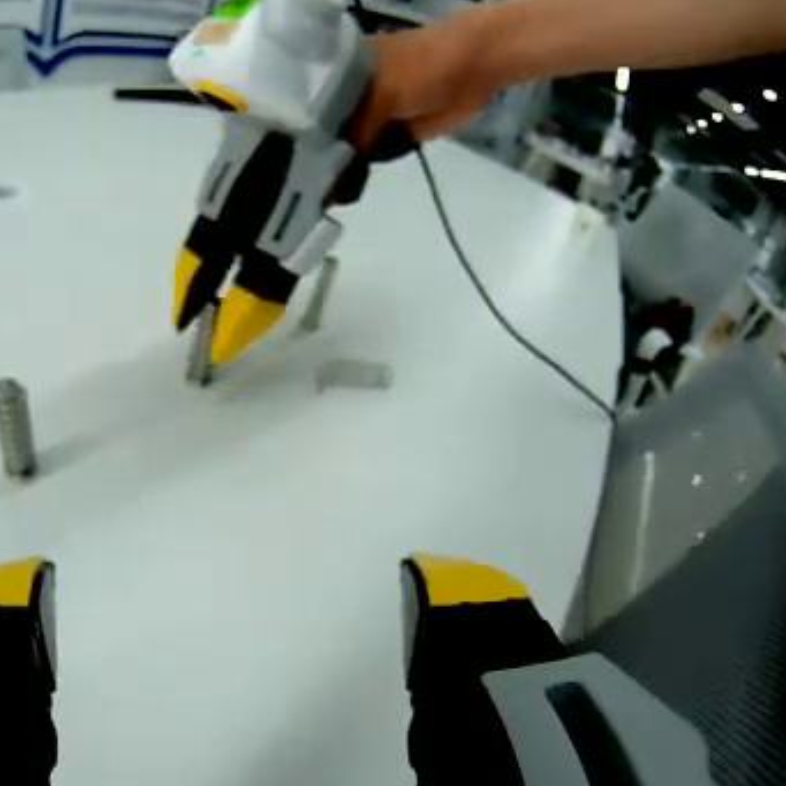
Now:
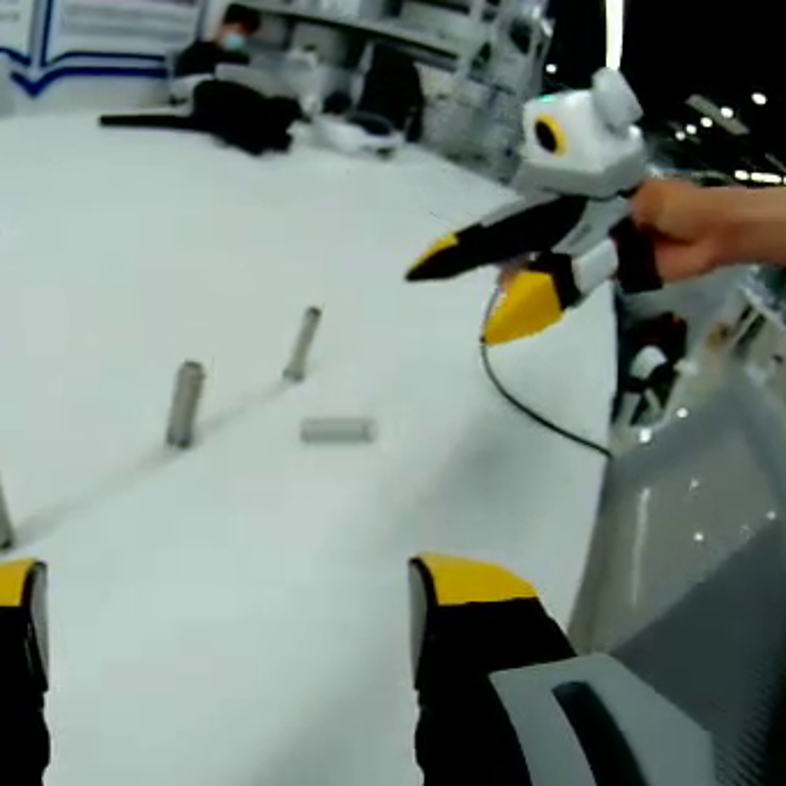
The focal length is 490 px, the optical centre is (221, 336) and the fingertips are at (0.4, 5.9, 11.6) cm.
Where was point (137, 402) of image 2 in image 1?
[156, 346]
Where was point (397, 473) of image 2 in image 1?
[412, 419]
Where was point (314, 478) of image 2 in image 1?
[330, 425]
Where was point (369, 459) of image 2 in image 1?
[384, 405]
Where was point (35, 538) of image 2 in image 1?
[57, 467]
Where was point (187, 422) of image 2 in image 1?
[208, 362]
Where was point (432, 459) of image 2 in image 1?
[446, 405]
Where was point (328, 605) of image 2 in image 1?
[339, 559]
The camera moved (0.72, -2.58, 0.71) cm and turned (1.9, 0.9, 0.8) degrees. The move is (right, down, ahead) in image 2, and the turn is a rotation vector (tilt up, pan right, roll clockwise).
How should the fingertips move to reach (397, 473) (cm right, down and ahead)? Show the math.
In image 1: (412, 419)
Lens distortion: too large to triangulate
Depth by eye ≈ 29.6 cm
Right of the camera ≈ 11.5 cm
Down from the camera ≈ 9.0 cm
Offset = (right, down, depth) - fingertips = (11.5, 9.0, 29.6) - (0.4, 5.9, 11.6) = (11.1, 3.1, 18.0) cm
Between the fingers? no
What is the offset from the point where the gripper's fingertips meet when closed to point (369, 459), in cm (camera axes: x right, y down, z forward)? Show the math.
In image 1: (384, 405)
Lens distortion: too large to triangulate
Depth by eye ≈ 30.4 cm
Right of the camera ≈ 9.7 cm
Down from the camera ≈ 8.1 cm
Offset = (right, down, depth) - fingertips = (9.7, 8.1, 30.4) - (0.4, 5.9, 11.6) = (9.3, 2.2, 18.8) cm
Between the fingers? no
